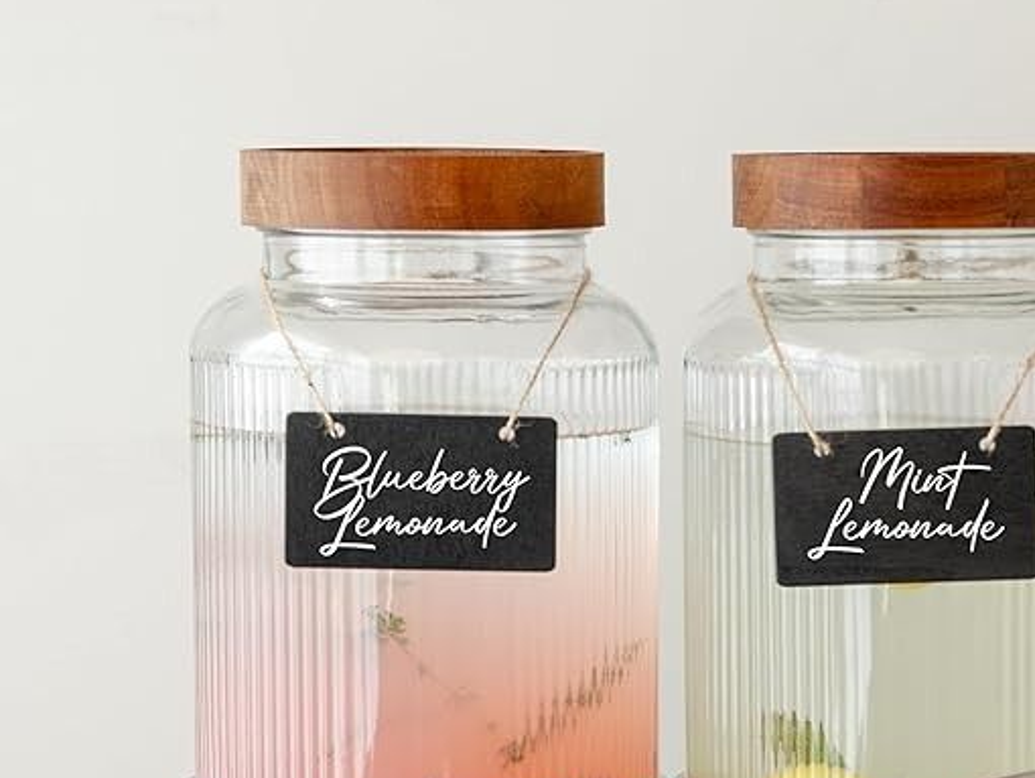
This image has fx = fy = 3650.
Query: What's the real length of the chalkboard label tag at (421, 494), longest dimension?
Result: 0.10 m, roughly.
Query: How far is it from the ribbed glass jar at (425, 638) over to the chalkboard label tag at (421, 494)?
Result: Somewhere around 0.05 m.
